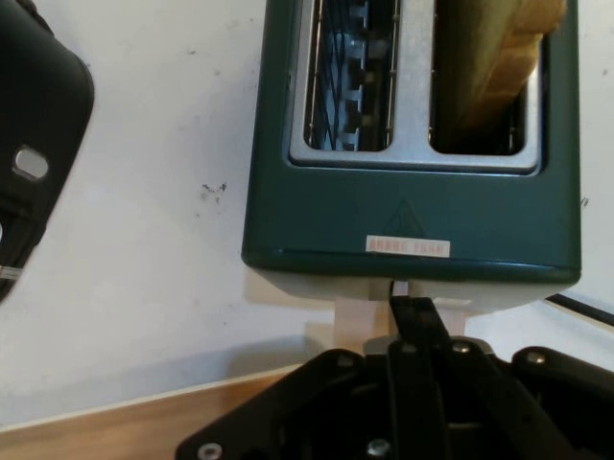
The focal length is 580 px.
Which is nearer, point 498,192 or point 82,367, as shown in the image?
point 498,192

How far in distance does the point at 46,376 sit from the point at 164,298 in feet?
0.299

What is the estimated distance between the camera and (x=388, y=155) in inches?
8.87

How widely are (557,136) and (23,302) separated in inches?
13.69

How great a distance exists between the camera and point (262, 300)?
378mm

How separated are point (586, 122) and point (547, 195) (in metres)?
0.198

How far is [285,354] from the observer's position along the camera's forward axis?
0.369m

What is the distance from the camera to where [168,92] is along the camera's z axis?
0.422 metres

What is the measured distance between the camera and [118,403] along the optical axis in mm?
365

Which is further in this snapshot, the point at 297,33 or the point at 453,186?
the point at 297,33

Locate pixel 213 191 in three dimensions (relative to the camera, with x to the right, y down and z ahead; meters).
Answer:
(-0.065, -0.026, 0.400)

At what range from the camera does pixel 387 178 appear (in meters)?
0.223

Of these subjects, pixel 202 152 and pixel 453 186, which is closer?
pixel 453 186

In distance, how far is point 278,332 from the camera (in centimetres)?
37.2

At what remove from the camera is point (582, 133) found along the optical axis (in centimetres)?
37.9

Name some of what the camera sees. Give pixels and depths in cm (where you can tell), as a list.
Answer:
- dark green two-slot toaster (413, 206): 21.9 cm
- cream lever (361, 316)
- wooden tray (145, 422): 36.1 cm
- black coffee machine (38, 133): 37.2 cm

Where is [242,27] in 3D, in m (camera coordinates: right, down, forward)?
(-0.048, -0.148, 0.427)

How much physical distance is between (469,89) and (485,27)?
0.084 feet
